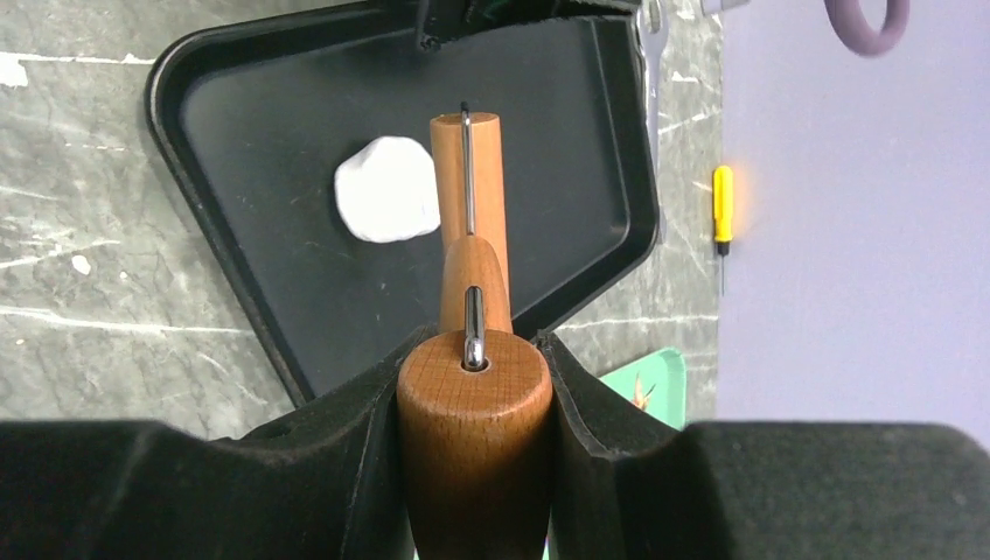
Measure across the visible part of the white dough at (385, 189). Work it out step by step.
Actual span ~ 5.7 cm
Opposite edges: (379, 138), (392, 240)
Span in pixels = sqrt((392 - 379)**2 + (240 - 138)**2) = 103 px
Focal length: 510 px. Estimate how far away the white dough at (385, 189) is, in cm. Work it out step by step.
Depth = focal length * actual span / span in pixels = 510 * 5.7 / 103 = 28.2 cm
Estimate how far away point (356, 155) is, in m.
0.280
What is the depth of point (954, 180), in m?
0.423
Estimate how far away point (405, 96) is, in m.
0.309
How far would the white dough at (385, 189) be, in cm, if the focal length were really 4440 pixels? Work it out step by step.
Depth = focal length * actual span / span in pixels = 4440 * 5.7 / 103 = 245.7 cm
